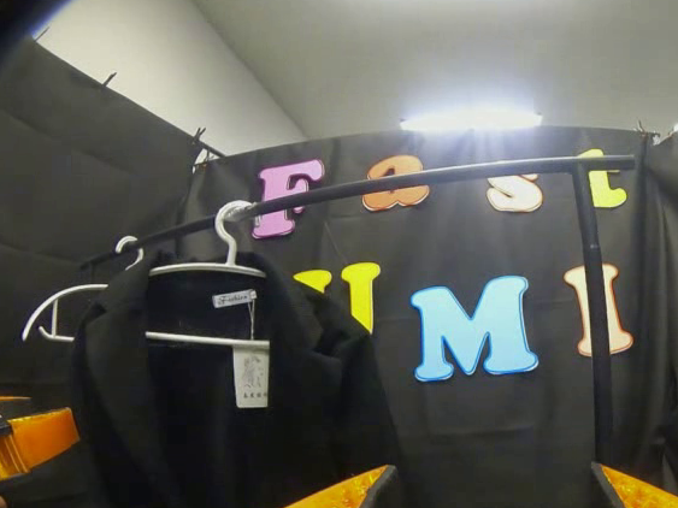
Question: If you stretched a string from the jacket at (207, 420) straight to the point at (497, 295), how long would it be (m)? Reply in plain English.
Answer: As the crow flies, the jacket at (207, 420) to the point at (497, 295) is 0.831 meters.

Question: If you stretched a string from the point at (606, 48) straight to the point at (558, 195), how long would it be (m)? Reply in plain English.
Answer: As the crow flies, the point at (606, 48) to the point at (558, 195) is 1.893 meters.

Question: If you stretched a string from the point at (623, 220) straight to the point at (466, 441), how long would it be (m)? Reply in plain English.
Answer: As the crow flies, the point at (623, 220) to the point at (466, 441) is 0.869 meters.

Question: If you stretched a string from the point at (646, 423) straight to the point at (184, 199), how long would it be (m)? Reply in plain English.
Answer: As the crow flies, the point at (646, 423) to the point at (184, 199) is 1.823 meters.

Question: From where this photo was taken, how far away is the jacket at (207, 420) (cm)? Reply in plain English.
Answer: Seen from the camera, the jacket at (207, 420) lies at a depth of 43.3 centimeters.

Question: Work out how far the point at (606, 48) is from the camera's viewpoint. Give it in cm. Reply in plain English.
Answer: The distance from the camera to the point at (606, 48) is 182.9 centimeters.

